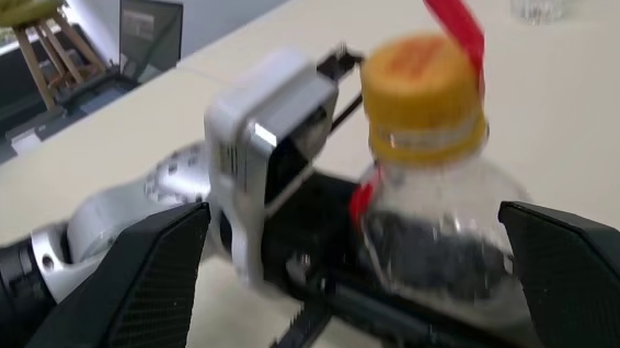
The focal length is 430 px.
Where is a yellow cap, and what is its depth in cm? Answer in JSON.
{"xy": [422, 104], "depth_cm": 10.7}
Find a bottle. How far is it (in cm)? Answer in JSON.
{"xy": [439, 139], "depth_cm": 11.3}
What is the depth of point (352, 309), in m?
0.16
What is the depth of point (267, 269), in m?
0.19
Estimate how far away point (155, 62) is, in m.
1.01
